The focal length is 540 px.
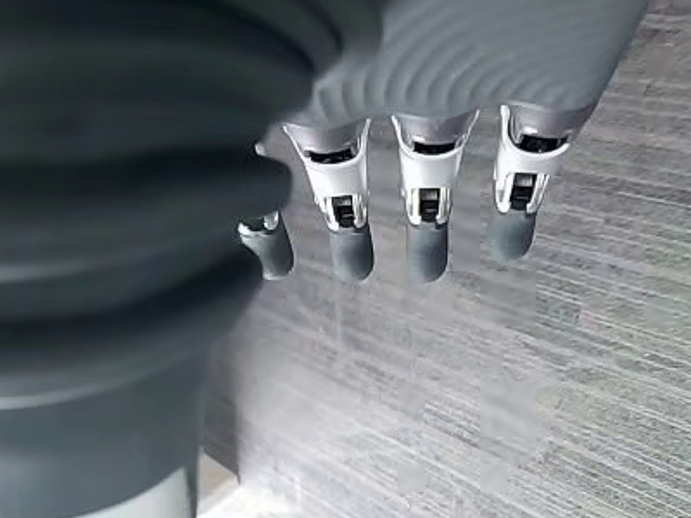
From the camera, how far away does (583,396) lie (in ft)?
2.262

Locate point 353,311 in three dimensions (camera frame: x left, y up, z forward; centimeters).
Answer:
(-1.4, -9.2, 94.0)

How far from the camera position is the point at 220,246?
0.072m

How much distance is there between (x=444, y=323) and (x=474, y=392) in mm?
117

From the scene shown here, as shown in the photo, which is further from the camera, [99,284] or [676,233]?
[676,233]

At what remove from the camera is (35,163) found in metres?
0.057

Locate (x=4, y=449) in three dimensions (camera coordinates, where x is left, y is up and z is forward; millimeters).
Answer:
(37, -21, 62)

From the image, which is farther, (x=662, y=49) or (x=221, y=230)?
(x=662, y=49)

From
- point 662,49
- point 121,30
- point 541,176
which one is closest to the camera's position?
point 121,30

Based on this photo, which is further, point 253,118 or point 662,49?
point 662,49

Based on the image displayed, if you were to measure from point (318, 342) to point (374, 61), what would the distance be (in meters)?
0.947

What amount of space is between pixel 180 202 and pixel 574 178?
652 mm

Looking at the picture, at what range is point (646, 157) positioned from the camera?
0.589 m

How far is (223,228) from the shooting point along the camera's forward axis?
0.235 feet

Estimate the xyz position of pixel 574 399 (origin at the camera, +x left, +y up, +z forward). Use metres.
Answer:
(-0.310, -0.190, 0.698)

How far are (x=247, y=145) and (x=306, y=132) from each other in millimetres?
75

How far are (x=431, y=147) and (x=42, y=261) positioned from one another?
118mm

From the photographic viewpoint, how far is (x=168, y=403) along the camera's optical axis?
0.223 ft

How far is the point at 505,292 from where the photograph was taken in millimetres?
737

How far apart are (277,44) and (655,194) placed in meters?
0.629

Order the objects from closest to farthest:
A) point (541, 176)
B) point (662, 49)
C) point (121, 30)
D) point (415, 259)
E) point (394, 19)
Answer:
point (121, 30) → point (394, 19) → point (541, 176) → point (415, 259) → point (662, 49)

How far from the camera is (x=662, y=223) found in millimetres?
588

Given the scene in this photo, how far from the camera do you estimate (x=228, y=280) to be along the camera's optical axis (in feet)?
0.238
